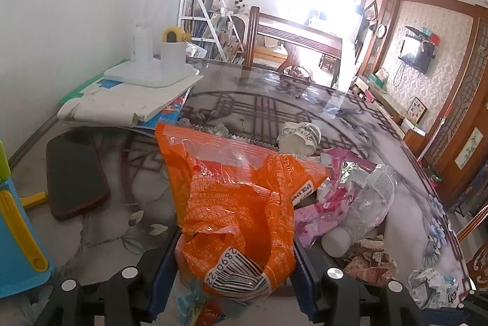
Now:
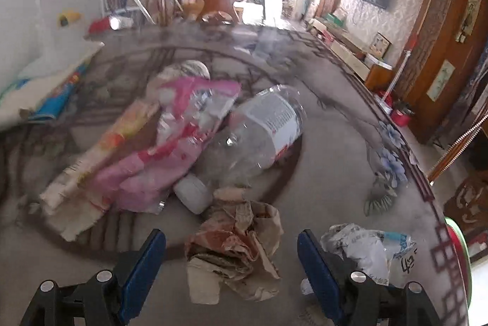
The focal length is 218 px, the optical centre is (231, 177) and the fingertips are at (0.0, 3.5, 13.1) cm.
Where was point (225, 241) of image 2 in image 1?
[382, 276]
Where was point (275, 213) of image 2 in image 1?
[392, 260]
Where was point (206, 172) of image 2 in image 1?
[348, 226]
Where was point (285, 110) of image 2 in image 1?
[391, 186]
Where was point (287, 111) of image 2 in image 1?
[391, 187]
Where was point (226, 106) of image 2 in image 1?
[366, 179]
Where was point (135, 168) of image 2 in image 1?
[312, 217]
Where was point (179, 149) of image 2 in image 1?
[340, 207]
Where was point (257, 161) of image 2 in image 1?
[374, 221]
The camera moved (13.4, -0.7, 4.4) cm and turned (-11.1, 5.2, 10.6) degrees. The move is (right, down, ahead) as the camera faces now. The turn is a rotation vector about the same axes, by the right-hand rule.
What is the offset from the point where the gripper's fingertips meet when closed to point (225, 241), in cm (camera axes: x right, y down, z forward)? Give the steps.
In image 1: (382, 276)
Lens distortion: too large to triangulate
Depth ≈ 12.6 cm
Right of the camera = (x - centre x) * depth / focal length = (225 - 231) * 12.6 / 218 = -0.3 cm
Down from the camera = (y - centre y) * depth / focal length = (241 - 177) * 12.6 / 218 = 3.7 cm
From the fingertips = (right, down, depth) - fingertips = (-0.3, 3.7, 12.6) - (0.0, 3.5, 13.1) = (-0.3, 0.2, -0.5) cm
Would the fingertips close on that exact spot? yes
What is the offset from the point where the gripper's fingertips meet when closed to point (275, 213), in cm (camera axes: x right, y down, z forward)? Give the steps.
In image 1: (392, 260)
Lens distortion: too large to triangulate
Depth ≈ 15.7 cm
Right of the camera = (x - centre x) * depth / focal length = (275 - 231) * 15.7 / 218 = 3.2 cm
Down from the camera = (y - centre y) * depth / focal length = (213 - 177) * 15.7 / 218 = 2.6 cm
From the fingertips = (right, down, depth) - fingertips = (3.2, 2.6, 15.7) - (0.0, 3.5, 13.1) = (3.2, -0.9, 2.6) cm
Would the fingertips close on that exact spot? no
